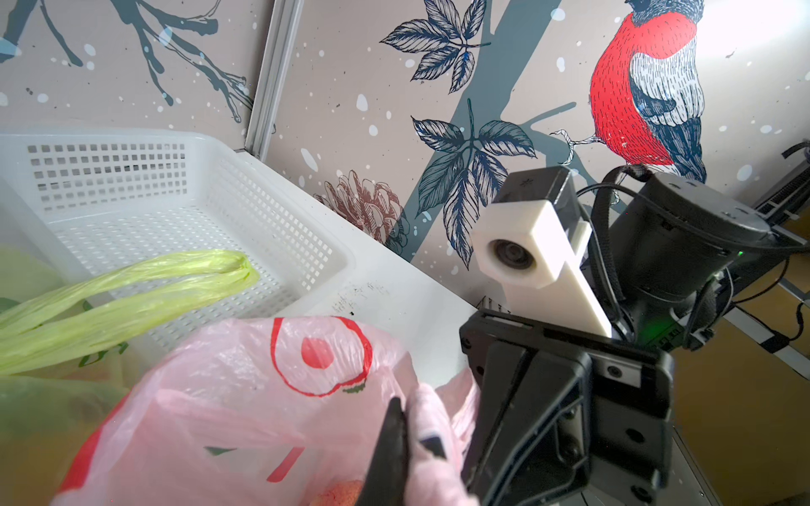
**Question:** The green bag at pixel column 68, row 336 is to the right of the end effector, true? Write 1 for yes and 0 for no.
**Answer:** 0

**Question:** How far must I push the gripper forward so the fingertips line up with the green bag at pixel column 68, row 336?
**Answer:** ~1.7 inches.

